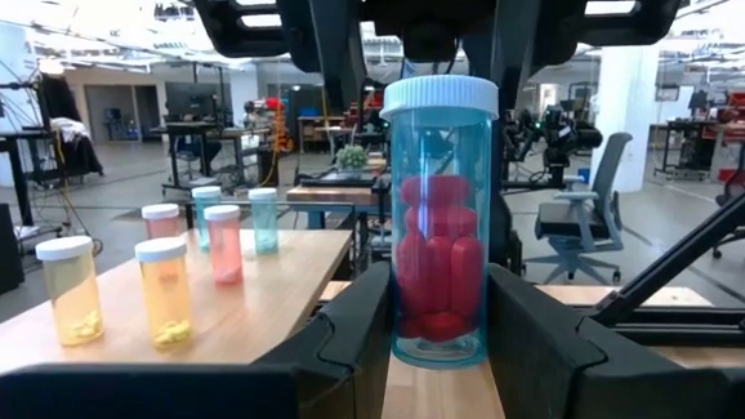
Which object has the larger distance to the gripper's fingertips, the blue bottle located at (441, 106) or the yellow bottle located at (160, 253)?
yellow bottle

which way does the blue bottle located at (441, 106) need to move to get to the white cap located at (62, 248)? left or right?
left

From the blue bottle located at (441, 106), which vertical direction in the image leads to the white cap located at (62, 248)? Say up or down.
down

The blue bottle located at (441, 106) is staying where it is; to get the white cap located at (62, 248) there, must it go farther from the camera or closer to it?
closer

